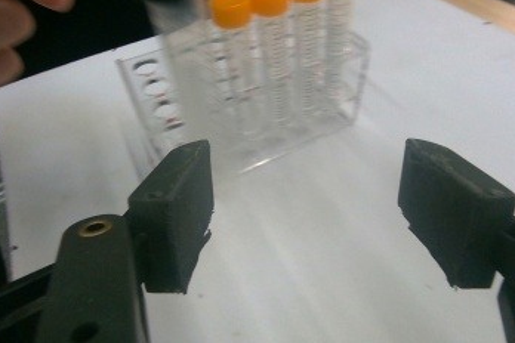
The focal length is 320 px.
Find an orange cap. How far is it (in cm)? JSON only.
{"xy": [225, 6], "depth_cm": 15.5}
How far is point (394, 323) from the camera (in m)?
0.174
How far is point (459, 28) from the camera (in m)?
0.356
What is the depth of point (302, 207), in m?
0.222
